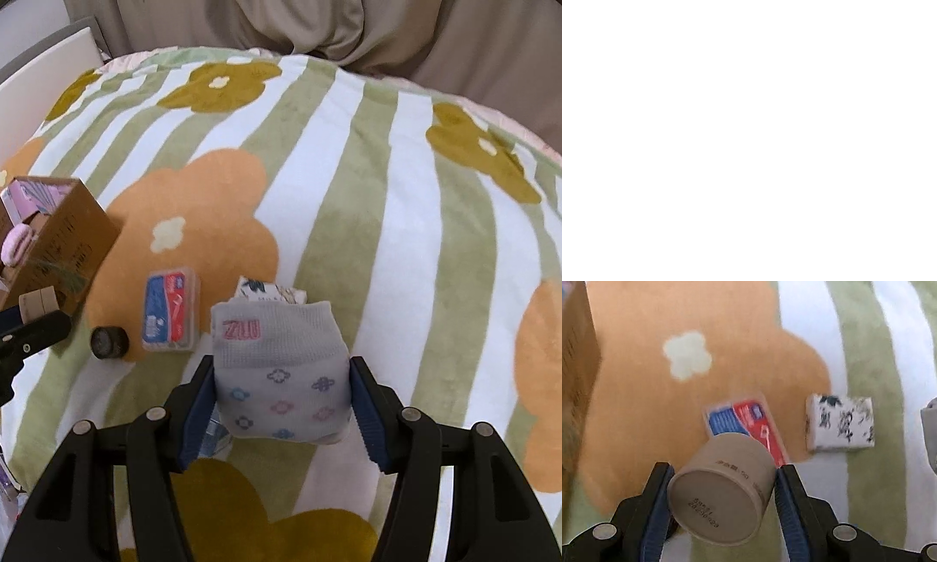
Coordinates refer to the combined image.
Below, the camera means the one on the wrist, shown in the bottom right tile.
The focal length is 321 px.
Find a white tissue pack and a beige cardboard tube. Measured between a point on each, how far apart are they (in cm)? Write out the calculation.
White tissue pack: at (840, 421), depth ~ 28.3 cm
Beige cardboard tube: at (720, 490), depth ~ 10.2 cm
Offset across the image ~ 10.9 cm
Depth offset = 28.3 - 10.2 = 18.1 cm
Distance = sqrt(offset across the image**2 + depth offset**2) = sqrt(10.9**2 + 18.1**2) = 21.1 cm
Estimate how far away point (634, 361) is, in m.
0.288
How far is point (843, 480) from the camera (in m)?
0.279
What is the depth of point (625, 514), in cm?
8.8
